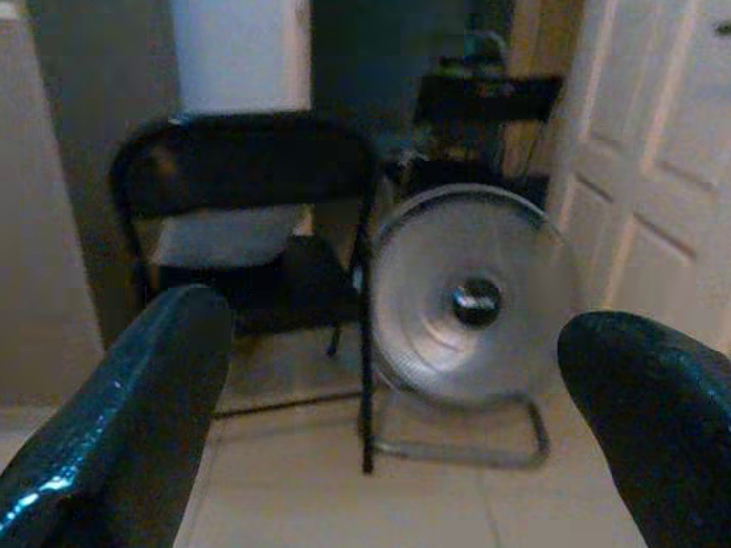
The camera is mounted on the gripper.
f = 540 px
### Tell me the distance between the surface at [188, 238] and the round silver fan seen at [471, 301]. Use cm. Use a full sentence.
A string stretched from the surface at [188, 238] to the round silver fan seen at [471, 301] would measure 51.0 centimetres.

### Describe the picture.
A blurry indoor view between two dark gripper fingers shows a black folding chair beside a round metal floor fan on a tiled floor, with a white panelled door on the right.

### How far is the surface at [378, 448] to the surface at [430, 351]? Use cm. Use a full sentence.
The real-world distance between the surface at [378, 448] and the surface at [430, 351] is approximately 24.3 centimetres.

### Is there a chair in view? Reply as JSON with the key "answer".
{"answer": "yes"}

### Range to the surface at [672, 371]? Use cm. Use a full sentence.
The estimated depth of the surface at [672, 371] from the camera is 7.6 centimetres.

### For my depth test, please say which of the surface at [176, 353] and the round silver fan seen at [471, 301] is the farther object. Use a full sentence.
Depth comparison of the surface at [176, 353] and the round silver fan seen at [471, 301]: the farther is the round silver fan seen at [471, 301].

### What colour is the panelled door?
White

